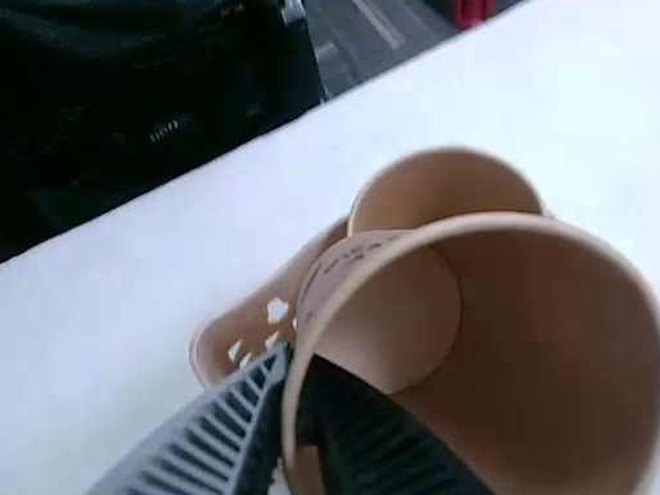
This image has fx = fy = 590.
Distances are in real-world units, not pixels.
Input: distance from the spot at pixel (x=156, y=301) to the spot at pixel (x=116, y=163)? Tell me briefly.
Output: Looks like 17.6 in.
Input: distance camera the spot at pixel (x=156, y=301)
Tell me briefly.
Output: 16.4 in.
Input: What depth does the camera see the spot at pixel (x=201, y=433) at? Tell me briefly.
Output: 4.0 in.
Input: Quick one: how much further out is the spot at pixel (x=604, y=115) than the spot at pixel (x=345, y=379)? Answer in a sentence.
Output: It's 12.0 in deeper.
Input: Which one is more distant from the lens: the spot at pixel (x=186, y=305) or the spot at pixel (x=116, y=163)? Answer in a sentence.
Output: The spot at pixel (x=116, y=163) is deeper.
